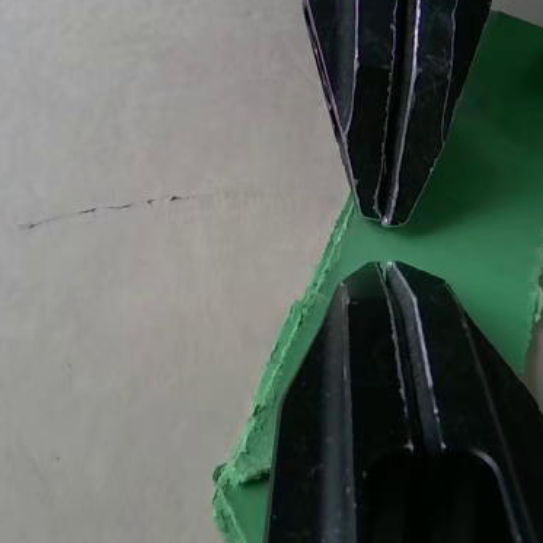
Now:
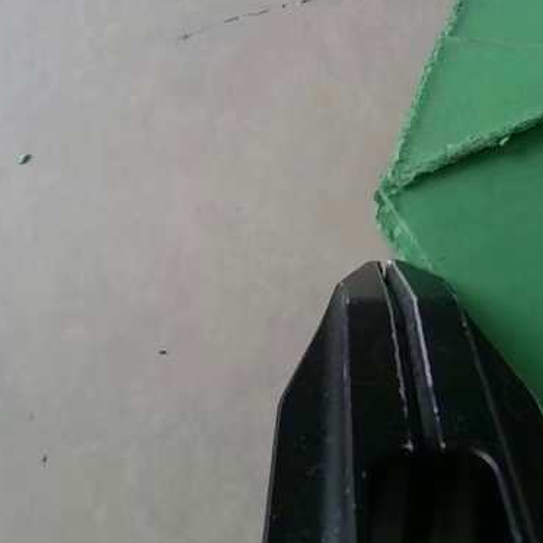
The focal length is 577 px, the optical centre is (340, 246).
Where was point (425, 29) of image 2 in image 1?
[303, 247]
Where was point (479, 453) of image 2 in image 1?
on the gripper
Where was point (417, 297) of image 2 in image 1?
on the gripper
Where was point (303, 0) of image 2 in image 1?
[172, 198]
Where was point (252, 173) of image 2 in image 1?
[81, 412]
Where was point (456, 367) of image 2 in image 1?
on the gripper
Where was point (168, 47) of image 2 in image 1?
[7, 236]
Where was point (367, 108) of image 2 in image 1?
[228, 337]
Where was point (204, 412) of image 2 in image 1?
out of view
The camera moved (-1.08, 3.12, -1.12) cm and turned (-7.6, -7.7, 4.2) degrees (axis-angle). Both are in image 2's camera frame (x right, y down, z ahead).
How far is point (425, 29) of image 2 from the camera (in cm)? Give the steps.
Same point in image 1: (303, 247)
Lens distortion: small
Without the rotation = (303, 247) rotated by (7.6, 7.7, -4.2) degrees = (378, 170)
Shift in y = 170 - 29 = 141 px
Pixels from centre = 170 - 246 = -76 px
Depth = (focal length · move down - pixels from centre · move ahead) / shift = (577 · 3.12 - (-76) · (-1.12)) / 141 = (1800.24 - 85.12) / 141 = 1715.12 / 141 = 12.2 cm
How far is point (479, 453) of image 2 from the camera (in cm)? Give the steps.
Same point in image 1: it moves with the camera, so can't triangulate
Depth ≈ 5.9 cm
